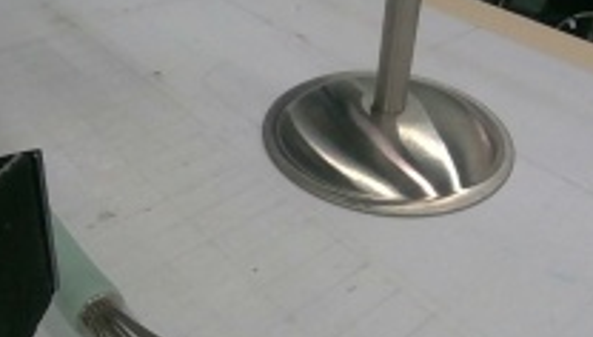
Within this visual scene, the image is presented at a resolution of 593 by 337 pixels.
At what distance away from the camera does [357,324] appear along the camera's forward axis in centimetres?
26.5

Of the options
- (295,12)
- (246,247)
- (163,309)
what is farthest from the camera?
(295,12)

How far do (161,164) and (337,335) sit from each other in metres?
0.147

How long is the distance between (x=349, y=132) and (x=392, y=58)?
5.0 centimetres

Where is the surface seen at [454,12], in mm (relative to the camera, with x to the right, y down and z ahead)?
(135, -133, 530)

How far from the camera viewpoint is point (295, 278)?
0.930ft

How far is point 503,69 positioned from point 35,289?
0.419 m

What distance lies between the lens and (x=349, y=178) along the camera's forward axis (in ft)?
1.096

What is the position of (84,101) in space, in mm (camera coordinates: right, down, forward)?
(-138, -44, 397)

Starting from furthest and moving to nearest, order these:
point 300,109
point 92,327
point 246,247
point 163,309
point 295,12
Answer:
1. point 295,12
2. point 300,109
3. point 246,247
4. point 163,309
5. point 92,327

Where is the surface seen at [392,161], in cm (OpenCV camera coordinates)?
(5.2, -0.4, 34.4)

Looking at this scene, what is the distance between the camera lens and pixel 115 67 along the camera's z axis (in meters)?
0.435

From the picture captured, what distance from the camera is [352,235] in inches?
12.10

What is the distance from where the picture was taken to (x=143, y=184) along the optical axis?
33.3 centimetres

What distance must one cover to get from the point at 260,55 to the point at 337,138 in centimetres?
12.5

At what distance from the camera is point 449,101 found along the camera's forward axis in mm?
393

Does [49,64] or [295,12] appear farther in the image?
[295,12]

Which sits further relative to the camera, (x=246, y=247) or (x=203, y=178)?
(x=203, y=178)

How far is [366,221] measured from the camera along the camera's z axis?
1.039 ft

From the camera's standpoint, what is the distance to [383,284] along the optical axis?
0.283 meters

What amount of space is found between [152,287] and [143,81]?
0.187 m

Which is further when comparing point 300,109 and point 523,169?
point 300,109

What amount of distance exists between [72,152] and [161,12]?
0.646 ft
